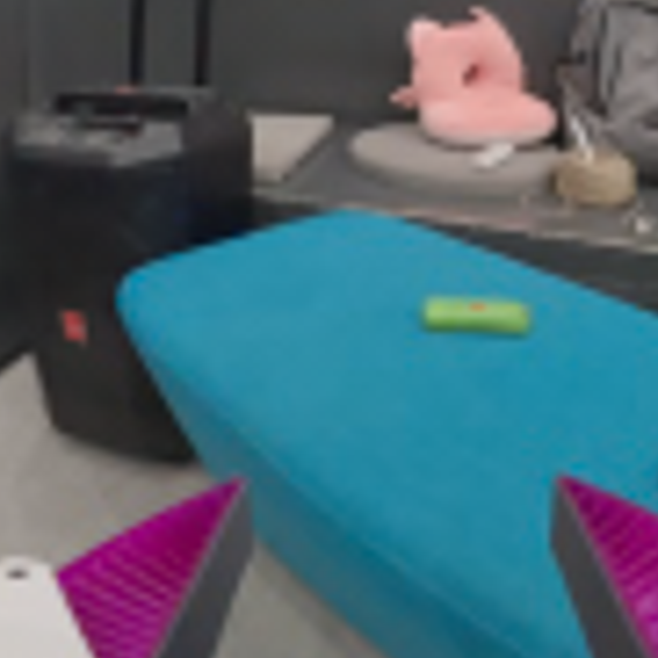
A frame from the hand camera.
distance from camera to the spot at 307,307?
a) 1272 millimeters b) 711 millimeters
b) 711 millimeters
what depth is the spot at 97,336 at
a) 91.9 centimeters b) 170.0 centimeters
a) 91.9 centimeters
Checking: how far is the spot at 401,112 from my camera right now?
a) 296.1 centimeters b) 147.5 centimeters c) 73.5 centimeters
b) 147.5 centimeters
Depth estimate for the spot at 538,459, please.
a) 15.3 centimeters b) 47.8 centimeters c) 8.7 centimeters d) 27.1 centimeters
b) 47.8 centimeters
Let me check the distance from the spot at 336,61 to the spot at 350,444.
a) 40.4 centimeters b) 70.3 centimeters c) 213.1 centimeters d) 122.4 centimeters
d) 122.4 centimeters
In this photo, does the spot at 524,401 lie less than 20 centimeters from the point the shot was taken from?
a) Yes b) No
b) No
